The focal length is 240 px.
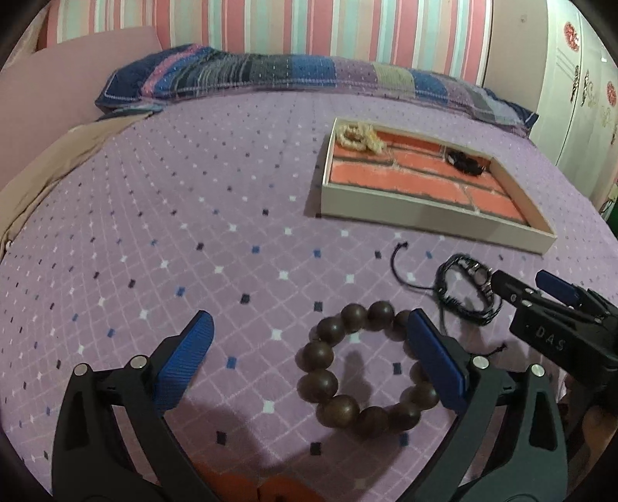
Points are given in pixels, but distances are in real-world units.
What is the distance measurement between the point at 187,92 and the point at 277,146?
73.5cm

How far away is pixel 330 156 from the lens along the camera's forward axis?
0.919ft

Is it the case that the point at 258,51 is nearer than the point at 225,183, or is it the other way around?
the point at 225,183

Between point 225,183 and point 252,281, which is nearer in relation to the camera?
point 252,281

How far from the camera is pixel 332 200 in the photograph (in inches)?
8.89

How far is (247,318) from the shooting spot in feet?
0.522

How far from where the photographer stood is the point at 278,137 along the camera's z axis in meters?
0.395

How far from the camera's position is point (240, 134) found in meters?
0.408

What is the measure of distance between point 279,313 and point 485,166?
0.484 metres

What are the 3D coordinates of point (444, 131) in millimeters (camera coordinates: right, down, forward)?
(379, -320, 533)

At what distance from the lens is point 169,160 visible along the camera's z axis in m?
0.339

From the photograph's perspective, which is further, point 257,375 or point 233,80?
point 233,80

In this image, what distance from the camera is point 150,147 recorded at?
387 mm

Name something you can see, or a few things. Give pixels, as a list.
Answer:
- brown wooden bead bracelet (317, 353)
- black braided bracelet (464, 297)
- beige cloth (58, 162)

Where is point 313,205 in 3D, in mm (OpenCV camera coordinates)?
(6, -44, 254)

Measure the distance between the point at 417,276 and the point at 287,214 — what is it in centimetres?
14.0

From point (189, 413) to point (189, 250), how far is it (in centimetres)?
14.1

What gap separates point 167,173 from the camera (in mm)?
305
